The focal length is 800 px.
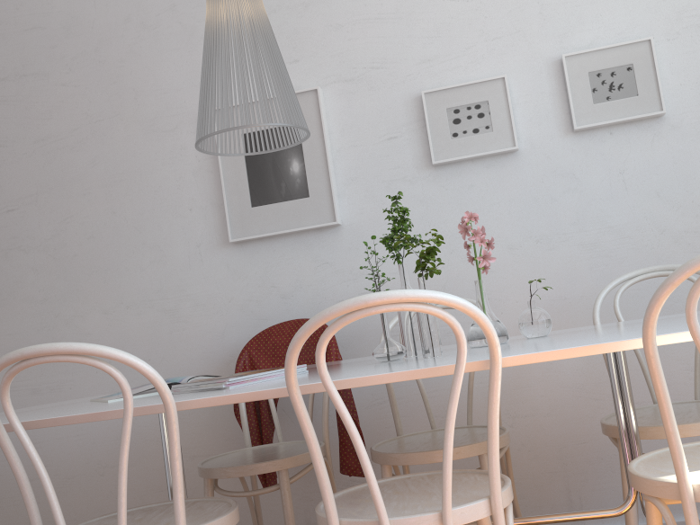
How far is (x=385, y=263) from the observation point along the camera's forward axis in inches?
116

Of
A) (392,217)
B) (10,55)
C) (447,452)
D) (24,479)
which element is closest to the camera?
(447,452)

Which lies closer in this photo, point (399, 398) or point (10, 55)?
point (399, 398)

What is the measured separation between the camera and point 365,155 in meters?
2.98

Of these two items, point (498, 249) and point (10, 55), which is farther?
point (10, 55)

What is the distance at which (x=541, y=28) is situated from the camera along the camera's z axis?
9.39 feet

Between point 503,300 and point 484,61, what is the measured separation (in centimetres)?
88

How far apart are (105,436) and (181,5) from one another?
1724mm

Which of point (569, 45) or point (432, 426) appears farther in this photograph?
point (569, 45)

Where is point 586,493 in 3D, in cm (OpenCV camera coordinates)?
(82, 80, 275)

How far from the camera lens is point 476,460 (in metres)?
2.84

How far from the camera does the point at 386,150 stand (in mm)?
2968

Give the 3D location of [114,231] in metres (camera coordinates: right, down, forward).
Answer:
(-0.93, -0.12, 3.20)

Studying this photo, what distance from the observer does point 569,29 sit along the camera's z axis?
2.84 metres

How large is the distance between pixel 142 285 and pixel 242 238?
0.47 m

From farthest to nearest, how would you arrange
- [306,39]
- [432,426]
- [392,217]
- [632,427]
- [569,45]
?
1. [306,39]
2. [569,45]
3. [432,426]
4. [392,217]
5. [632,427]

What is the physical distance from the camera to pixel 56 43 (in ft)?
10.8

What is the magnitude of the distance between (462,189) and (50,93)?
1728 mm

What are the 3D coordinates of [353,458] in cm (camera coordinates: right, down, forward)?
(1, 65, 265)

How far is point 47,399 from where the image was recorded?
323 cm

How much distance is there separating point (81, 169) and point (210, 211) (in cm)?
58

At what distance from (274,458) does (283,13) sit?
66.5 inches

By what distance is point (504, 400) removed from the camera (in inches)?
111
